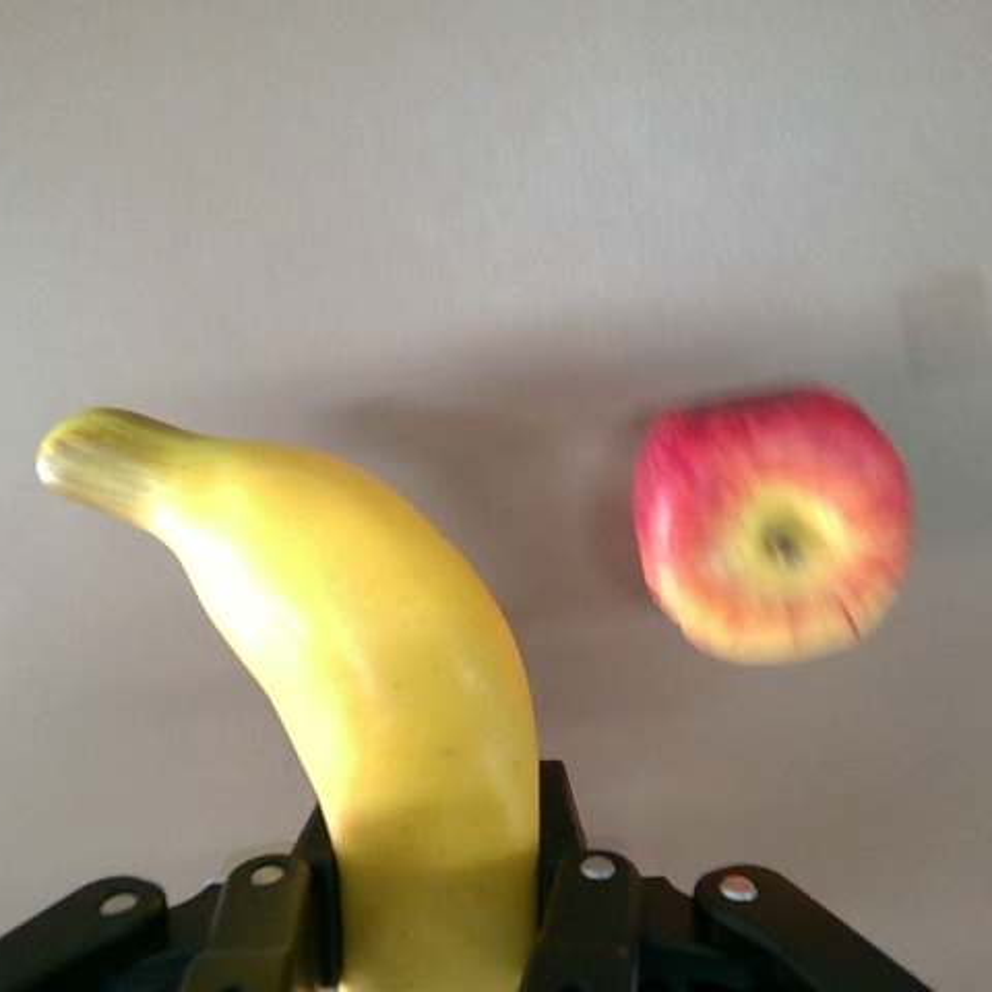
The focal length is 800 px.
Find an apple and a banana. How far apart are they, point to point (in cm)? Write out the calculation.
Apple: pixel (773, 507), depth ≈ 18.4 cm
Banana: pixel (375, 639), depth ≈ 11.7 cm
Difference in the image plane ≈ 8.3 cm
Depth difference = 18.4 - 11.7 = 6.7 cm
Distance = sqrt(difference in the image plane^2 + depth difference^2) = sqrt(8.3^2 + 6.7^2) = 10.7 cm
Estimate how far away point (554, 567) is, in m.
0.254
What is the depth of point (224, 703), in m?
0.277
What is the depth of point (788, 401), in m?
0.185
